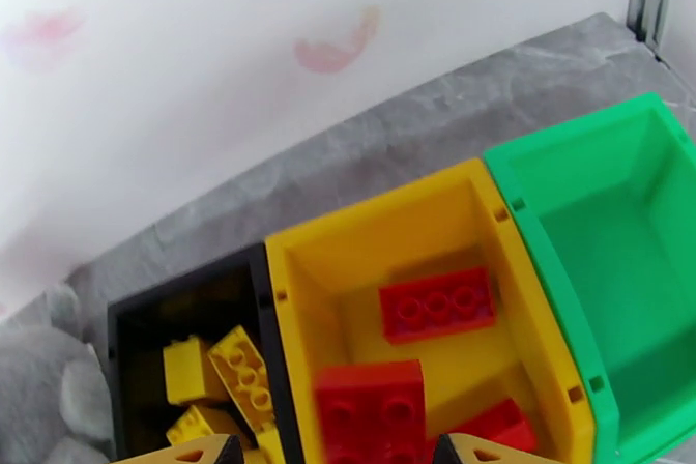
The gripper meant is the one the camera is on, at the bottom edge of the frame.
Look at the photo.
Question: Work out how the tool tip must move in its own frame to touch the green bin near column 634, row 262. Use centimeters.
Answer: It's 18.7 cm right, 3.2 cm down and 13.5 cm forward.

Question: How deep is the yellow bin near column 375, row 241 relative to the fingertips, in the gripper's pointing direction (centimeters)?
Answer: Something like 15.2 cm.

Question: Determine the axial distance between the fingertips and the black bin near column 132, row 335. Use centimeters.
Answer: 13.7 cm from the fingertips.

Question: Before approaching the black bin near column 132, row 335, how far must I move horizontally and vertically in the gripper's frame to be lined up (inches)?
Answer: To line the gripper up with the black bin near column 132, row 335 in its own frame, it should move 5.1 in left and 3.3 in down.

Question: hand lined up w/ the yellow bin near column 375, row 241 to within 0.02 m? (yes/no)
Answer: No

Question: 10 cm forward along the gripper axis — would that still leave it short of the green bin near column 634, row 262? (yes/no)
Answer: Yes

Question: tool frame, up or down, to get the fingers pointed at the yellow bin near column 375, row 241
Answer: It's down.

